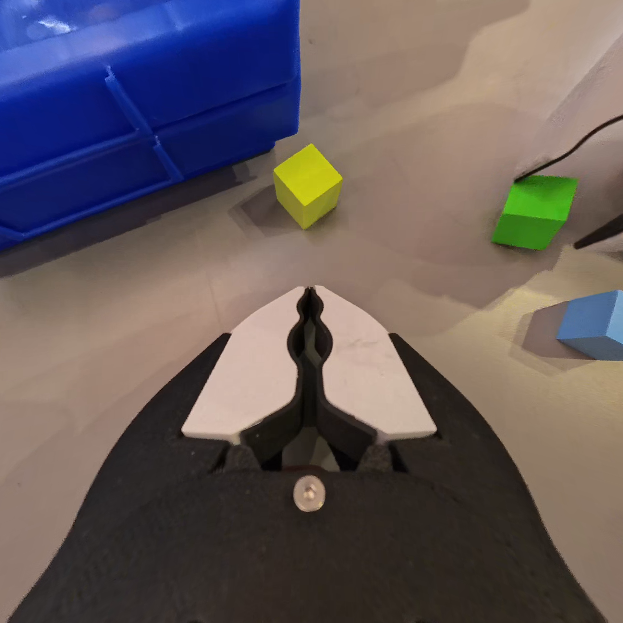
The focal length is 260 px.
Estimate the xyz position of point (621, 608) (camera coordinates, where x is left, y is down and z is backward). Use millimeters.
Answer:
(-146, 140, -123)

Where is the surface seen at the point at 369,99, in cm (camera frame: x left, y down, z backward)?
(-3.8, -13.7, -16.9)

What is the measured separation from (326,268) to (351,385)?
87 millimetres

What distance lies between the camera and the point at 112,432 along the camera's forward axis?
0.131 m

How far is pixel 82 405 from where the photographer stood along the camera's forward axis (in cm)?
13.3

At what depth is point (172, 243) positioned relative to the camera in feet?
0.489

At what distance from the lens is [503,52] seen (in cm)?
17.8

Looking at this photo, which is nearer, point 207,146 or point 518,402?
point 207,146

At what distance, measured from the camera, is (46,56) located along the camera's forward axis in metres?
0.077

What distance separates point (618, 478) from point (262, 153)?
0.858 feet

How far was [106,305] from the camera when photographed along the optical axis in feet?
0.466

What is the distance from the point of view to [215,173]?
0.157 metres

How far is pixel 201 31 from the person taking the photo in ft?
0.267

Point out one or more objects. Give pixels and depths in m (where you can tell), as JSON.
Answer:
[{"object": "green cube", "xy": [536, 212], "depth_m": 0.129}, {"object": "black cable", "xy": [572, 151]}, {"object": "light blue cube", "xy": [596, 325], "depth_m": 0.127}, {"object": "yellow-green cube", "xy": [307, 185], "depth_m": 0.130}, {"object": "big blue plastic bin", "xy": [135, 101], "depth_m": 0.090}]

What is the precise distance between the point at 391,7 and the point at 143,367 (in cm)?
28.4

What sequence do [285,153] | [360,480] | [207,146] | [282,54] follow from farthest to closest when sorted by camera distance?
[285,153] > [207,146] > [282,54] > [360,480]

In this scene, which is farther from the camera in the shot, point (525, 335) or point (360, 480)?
point (525, 335)

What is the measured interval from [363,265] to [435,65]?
0.493 feet
